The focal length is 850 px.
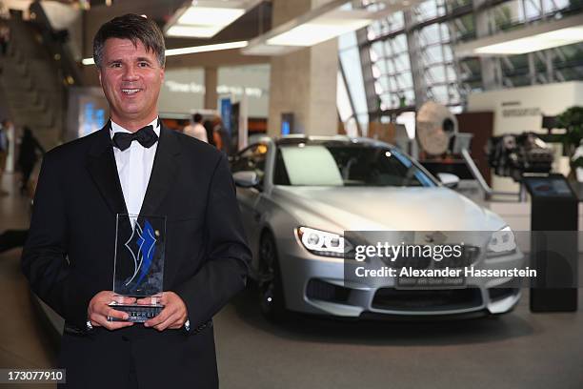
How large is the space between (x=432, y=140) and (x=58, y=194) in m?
10.8

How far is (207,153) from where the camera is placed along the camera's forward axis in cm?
205

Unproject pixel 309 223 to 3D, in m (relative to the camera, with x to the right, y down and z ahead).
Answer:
(0.11, 0.19, 5.56)

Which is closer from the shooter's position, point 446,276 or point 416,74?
point 446,276

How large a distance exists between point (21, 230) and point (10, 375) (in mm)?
6852

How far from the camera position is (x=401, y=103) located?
2116 centimetres

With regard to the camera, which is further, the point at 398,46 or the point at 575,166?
the point at 398,46

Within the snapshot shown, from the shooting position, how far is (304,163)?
6.75 meters

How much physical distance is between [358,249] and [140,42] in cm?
325

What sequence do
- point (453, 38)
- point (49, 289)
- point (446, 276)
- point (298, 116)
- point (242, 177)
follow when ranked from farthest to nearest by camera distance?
point (453, 38)
point (298, 116)
point (242, 177)
point (446, 276)
point (49, 289)

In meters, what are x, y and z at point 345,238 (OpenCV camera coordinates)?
(0.34, 0.28, 5.34)

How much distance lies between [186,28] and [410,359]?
11444 millimetres

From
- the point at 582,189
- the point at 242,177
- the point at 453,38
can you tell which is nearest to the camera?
the point at 242,177

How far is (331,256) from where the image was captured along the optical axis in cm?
539

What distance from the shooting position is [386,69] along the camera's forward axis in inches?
1183

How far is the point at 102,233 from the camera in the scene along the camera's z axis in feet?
6.28

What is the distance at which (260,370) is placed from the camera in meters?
4.75

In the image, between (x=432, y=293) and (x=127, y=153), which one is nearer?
(x=127, y=153)

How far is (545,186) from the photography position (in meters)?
6.84

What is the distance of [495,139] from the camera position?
11.6 m

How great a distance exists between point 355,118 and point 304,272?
26876 mm

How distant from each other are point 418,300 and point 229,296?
3.52m

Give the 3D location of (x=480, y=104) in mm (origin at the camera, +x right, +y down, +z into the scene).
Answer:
(4683, -2229, 21156)
